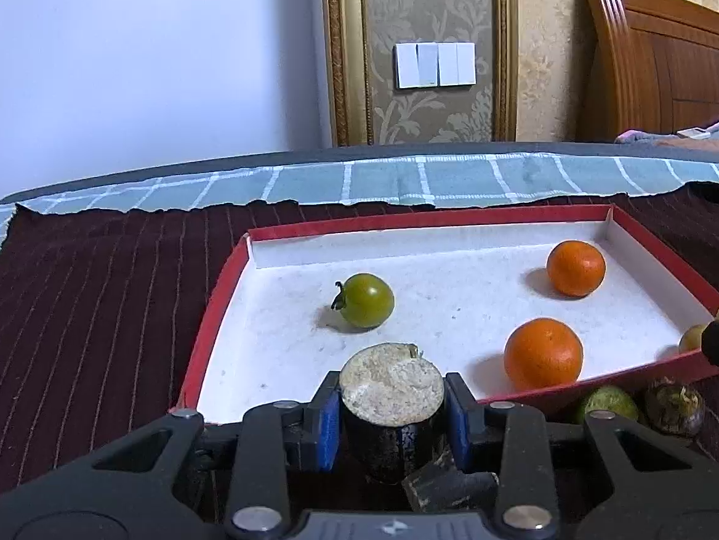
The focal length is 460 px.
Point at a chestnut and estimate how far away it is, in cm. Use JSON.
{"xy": [672, 407], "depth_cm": 19.6}
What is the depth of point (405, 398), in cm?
13.1
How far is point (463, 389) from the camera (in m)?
0.130
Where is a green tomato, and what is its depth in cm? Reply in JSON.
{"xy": [364, 299], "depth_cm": 28.1}
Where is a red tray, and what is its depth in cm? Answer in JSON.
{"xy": [212, 317], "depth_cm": 25.9}
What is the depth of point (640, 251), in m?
0.339
